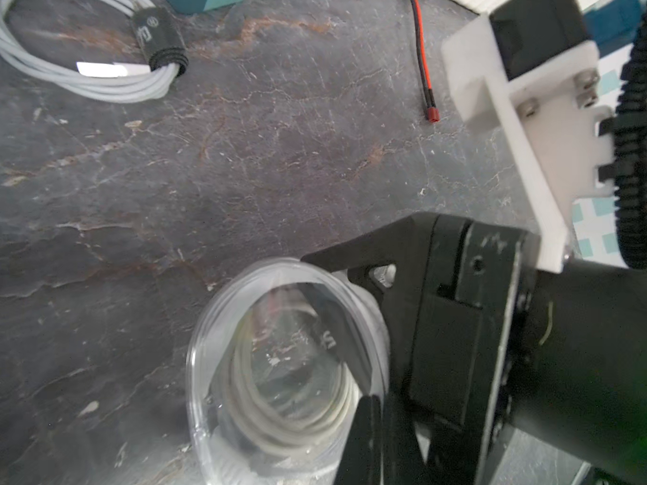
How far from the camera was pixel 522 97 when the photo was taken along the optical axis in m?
0.097

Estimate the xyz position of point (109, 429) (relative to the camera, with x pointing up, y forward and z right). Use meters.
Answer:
(-0.067, 0.141, -0.080)

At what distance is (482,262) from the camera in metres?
0.073

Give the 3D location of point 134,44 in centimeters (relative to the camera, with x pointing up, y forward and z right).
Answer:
(9.2, 17.5, -9.1)

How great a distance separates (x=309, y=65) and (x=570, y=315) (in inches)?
8.62

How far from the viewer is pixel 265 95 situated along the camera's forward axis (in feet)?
0.680

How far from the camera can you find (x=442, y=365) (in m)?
0.079

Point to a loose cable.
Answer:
[66, 71]

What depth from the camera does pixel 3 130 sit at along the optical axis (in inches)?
5.67

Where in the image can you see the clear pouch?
(197, 368)

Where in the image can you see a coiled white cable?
[259,402]

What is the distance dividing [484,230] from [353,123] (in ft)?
0.621

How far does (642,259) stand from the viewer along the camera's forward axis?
0.293 feet

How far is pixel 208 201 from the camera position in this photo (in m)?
0.177

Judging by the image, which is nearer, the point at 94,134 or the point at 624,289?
the point at 624,289

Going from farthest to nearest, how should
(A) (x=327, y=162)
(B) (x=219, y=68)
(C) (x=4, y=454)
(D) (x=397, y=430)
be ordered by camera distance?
(A) (x=327, y=162)
(B) (x=219, y=68)
(C) (x=4, y=454)
(D) (x=397, y=430)

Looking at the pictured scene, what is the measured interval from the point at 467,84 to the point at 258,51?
0.496ft

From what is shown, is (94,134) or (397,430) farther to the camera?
(94,134)

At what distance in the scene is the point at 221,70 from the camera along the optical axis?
195mm

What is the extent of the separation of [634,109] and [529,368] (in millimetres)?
82
